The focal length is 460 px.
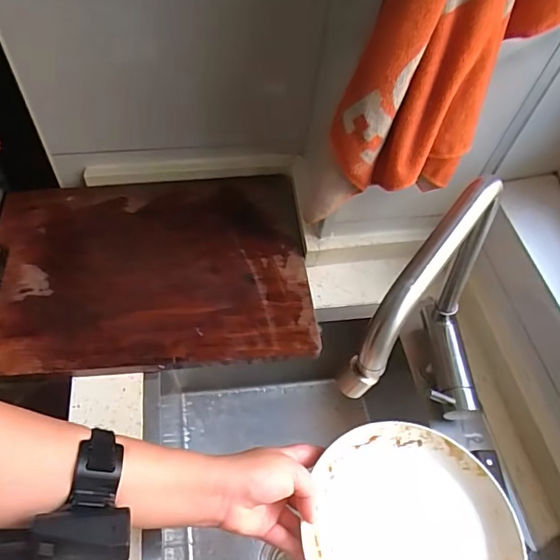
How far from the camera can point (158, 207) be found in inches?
28.98

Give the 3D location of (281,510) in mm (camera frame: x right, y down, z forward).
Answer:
(-1, 230, 464)

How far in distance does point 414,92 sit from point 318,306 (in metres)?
0.351

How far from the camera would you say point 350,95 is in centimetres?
46.8

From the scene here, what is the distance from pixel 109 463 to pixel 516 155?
2.031ft

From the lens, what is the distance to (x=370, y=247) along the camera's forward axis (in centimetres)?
74.1

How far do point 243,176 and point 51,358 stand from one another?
17.32 inches

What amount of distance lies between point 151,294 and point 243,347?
155 millimetres

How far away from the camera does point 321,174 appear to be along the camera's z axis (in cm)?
52.7

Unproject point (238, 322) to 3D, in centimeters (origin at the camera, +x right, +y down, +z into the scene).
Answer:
(-6.2, 6.1, 65.4)

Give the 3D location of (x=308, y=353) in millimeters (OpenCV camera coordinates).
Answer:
(36, 101, 643)

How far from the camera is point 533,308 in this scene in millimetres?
648

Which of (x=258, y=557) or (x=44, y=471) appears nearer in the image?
(x=44, y=471)

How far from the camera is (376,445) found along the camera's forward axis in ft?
1.642

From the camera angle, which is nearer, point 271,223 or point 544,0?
point 544,0

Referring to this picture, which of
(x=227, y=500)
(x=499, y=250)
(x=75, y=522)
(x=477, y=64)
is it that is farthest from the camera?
(x=499, y=250)

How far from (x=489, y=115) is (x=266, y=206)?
0.332 meters

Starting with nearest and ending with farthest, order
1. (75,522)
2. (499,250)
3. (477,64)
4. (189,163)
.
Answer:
(75,522) < (477,64) < (499,250) < (189,163)

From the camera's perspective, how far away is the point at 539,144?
0.638 m

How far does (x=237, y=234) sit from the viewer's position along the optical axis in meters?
0.731

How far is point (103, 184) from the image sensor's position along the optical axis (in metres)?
0.774

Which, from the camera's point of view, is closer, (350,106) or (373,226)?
(350,106)

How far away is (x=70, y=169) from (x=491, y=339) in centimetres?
70.5
